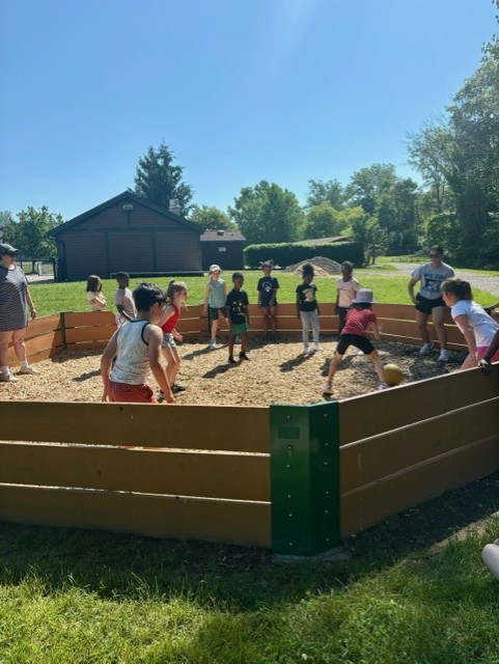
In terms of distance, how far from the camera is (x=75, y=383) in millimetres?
9578

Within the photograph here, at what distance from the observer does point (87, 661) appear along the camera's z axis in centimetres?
279

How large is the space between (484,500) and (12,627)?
3376 mm

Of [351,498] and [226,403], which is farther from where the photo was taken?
[226,403]

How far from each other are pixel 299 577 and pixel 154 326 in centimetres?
207

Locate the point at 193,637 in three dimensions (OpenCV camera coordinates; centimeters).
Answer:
(-27, 148, 291)

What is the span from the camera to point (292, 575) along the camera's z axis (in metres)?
3.47

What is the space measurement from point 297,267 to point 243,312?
32.0m

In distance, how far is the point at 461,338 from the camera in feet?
35.9

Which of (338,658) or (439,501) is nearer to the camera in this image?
(338,658)

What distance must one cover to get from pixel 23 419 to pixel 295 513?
6.85ft

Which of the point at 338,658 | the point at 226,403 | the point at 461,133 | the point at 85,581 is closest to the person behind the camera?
the point at 338,658

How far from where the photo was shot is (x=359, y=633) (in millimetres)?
2832

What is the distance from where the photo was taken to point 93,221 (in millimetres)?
39188

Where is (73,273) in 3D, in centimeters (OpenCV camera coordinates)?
(-1142, -380, 3881)

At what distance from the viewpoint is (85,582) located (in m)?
3.50

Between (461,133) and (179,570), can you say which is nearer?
(179,570)

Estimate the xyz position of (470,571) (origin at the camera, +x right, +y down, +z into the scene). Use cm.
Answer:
(123, 133, 335)

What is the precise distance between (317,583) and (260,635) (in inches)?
21.5

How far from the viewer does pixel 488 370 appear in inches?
199

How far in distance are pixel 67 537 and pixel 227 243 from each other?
1874 inches

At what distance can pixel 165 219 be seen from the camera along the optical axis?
40031mm

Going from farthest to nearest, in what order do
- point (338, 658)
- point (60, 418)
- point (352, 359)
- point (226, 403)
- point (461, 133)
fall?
point (461, 133), point (352, 359), point (226, 403), point (60, 418), point (338, 658)
